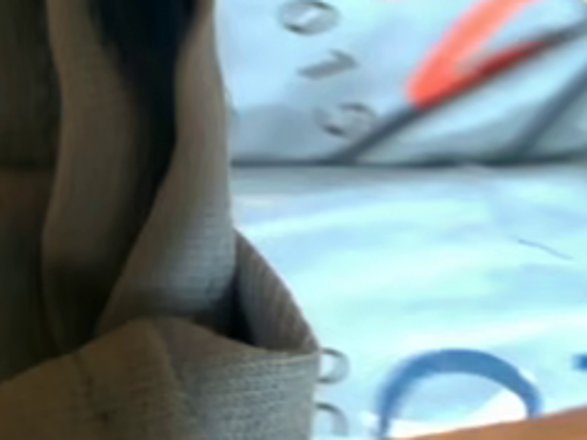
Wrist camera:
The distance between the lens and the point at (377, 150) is 24.1 centimetres.
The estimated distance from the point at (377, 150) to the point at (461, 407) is 10.3 centimetres.
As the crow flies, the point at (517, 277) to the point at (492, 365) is 3.4 centimetres.
